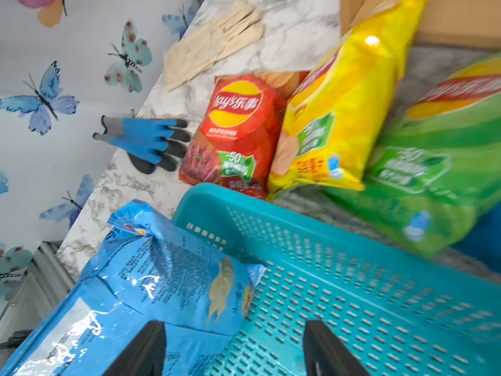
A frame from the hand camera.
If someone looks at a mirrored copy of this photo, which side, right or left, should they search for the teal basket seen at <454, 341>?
left
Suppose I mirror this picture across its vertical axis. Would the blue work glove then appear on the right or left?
right
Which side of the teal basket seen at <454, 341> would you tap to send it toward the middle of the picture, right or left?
right
